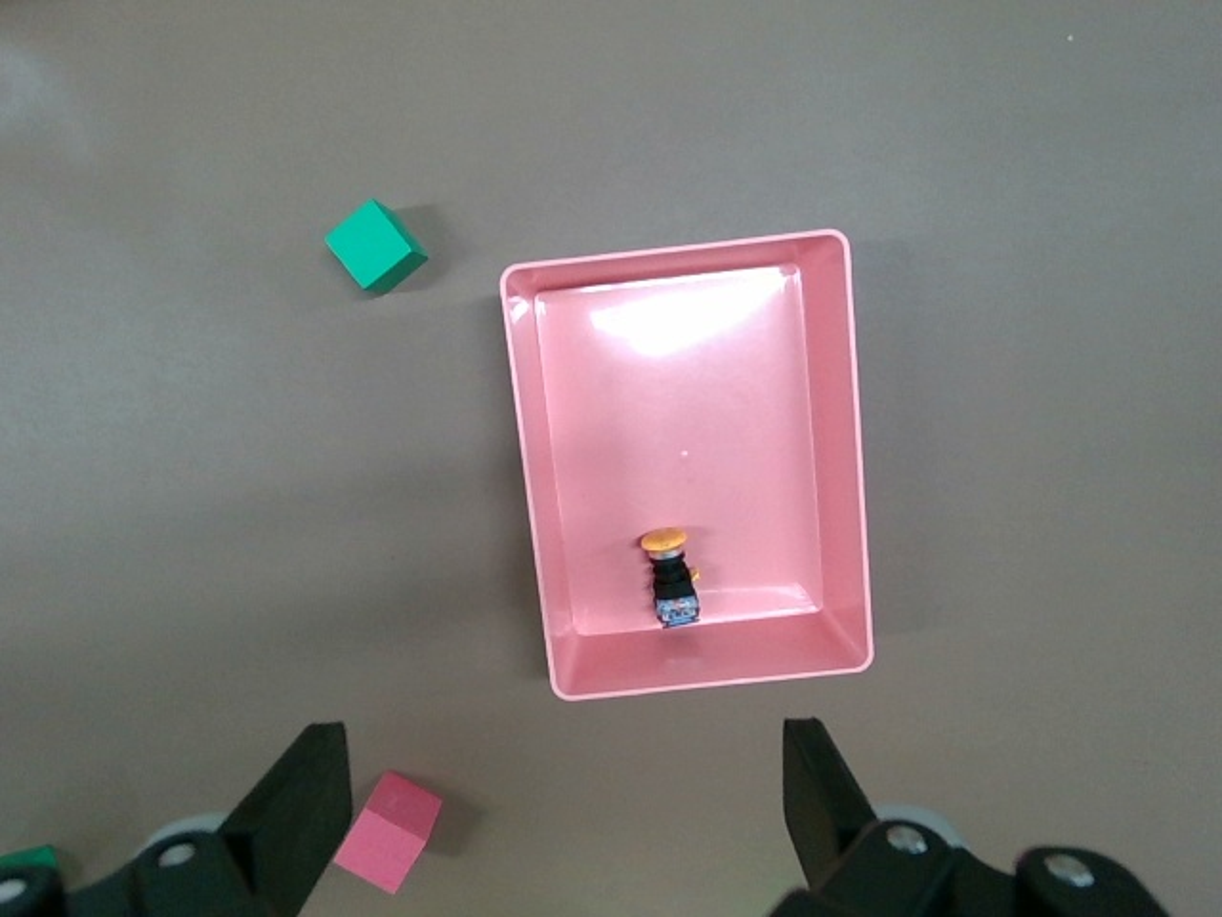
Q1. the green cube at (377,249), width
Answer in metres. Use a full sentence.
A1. To fit around the green cube at (377,249), the fingers should spread 0.057 metres.

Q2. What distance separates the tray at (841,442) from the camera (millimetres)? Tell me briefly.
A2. The depth of the tray at (841,442) is 559 millimetres.

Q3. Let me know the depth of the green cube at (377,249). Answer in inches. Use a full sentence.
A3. Along the camera's viewing axis, the green cube at (377,249) is 22.0 inches out.

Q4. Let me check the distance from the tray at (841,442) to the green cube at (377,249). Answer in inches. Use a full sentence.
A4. The vector from the tray at (841,442) to the green cube at (377,249) has a length of 15.0 inches.

